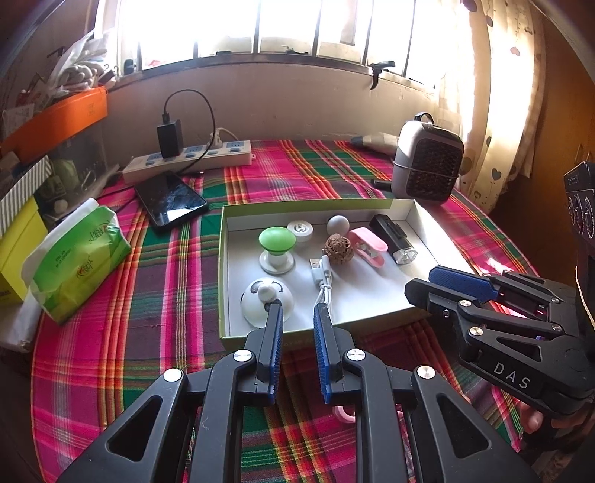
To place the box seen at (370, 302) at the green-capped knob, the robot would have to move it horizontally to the left in the image.
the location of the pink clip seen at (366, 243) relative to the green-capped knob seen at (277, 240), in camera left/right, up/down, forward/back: 0.086 m right, 0.002 m down and 0.021 m forward
